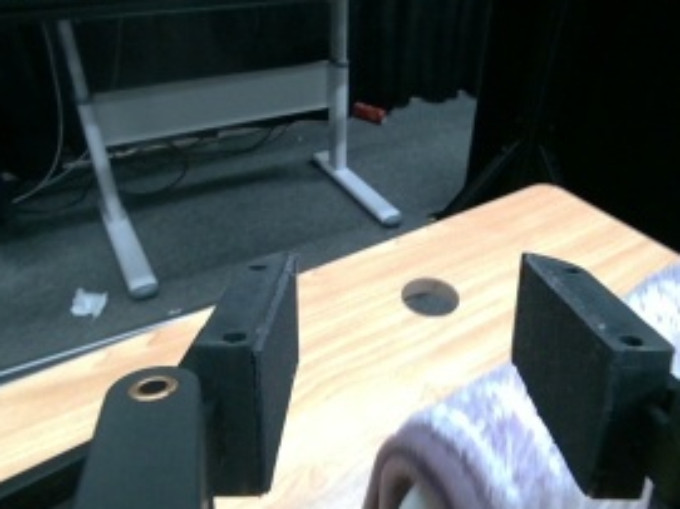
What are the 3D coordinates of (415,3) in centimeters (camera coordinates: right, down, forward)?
(30.7, -101.9, 222.1)

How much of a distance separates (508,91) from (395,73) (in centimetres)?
99.8

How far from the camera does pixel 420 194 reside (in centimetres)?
189.3

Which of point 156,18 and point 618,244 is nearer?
point 618,244

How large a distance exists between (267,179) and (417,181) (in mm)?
536

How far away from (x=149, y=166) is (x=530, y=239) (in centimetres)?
168.8

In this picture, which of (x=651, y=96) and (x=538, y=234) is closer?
(x=538, y=234)

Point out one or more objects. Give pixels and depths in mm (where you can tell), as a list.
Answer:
- towel [528,465]
- bare tabletop [350,329]: 437 mm

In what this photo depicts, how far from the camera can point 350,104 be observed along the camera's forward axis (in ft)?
7.54

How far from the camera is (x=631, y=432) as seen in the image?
0.07 metres

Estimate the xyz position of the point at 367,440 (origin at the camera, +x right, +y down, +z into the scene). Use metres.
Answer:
(0.018, 0.123, 0.358)

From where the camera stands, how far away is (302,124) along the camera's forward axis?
228.0 centimetres

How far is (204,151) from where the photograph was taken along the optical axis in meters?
2.07

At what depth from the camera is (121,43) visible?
5.710 feet

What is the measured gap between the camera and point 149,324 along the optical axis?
1336mm

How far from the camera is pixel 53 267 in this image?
4.927 feet

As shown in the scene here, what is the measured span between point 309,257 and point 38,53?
39.97 inches

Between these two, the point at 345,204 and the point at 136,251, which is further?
the point at 345,204
